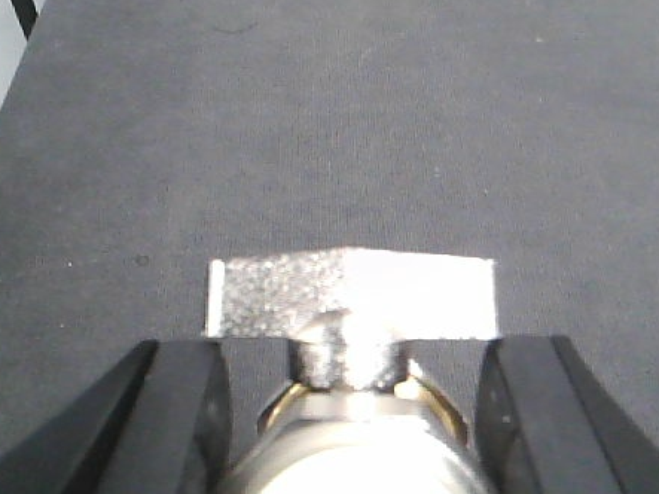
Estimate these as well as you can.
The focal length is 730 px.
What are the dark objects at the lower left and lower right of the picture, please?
Gripper fingers
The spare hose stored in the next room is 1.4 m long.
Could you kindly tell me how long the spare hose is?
The spare hose is 1.4 m long.
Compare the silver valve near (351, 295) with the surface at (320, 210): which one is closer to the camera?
The silver valve near (351, 295)
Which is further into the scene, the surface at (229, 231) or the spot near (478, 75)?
The spot near (478, 75)
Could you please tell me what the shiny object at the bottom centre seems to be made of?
It seems to be made of metal.
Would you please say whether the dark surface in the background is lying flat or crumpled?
Lying flat
